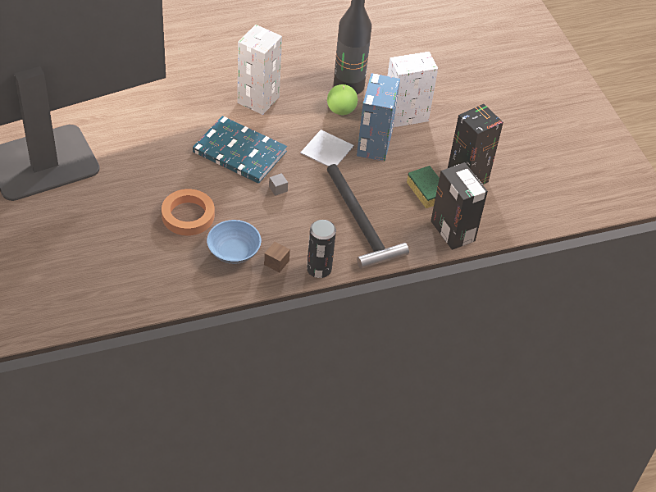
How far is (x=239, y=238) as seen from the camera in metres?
2.541

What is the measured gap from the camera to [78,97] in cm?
255.7

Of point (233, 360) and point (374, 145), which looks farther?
point (374, 145)

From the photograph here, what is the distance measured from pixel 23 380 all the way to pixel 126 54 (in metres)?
0.838

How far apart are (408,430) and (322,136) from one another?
0.703 meters

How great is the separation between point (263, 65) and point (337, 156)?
26.4 centimetres

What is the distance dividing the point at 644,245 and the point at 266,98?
957mm

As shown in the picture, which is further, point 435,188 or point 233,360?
point 435,188

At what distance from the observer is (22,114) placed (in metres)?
2.498

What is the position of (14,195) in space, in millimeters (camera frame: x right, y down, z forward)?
(-676, -109, 2571)

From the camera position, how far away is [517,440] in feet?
9.040

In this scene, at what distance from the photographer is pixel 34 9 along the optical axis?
233.5 centimetres

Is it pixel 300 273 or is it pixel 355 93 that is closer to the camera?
pixel 300 273

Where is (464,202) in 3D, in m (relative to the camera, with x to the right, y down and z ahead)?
(0.281, -0.088, 2.453)

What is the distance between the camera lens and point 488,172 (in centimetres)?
267.2

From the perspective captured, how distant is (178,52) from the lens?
2.913m

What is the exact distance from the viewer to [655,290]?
2.424m
